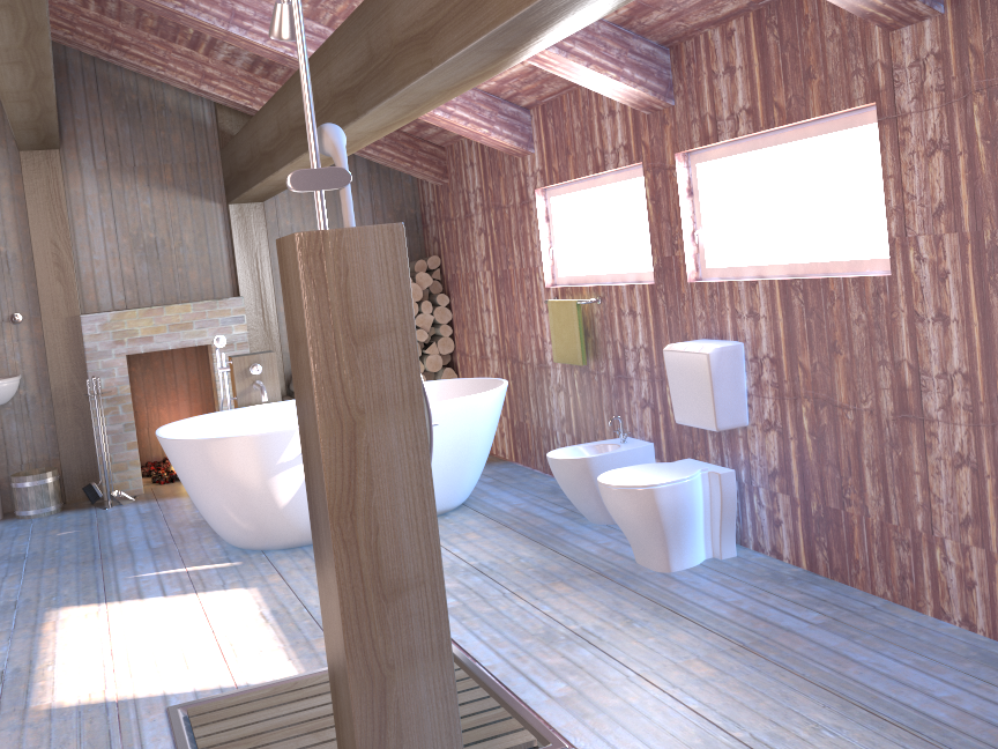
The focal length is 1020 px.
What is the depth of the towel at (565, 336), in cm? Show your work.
Opposite edges: (564, 299), (571, 364)
Real size: about 36.3 cm
Size in pixels = sqrt((571 - 564)^2 + (364 - 299)^2) = 65 px
Depth = focal length * real size / size in pixels = 1020 * 36.3 / 65 = 569.6 cm
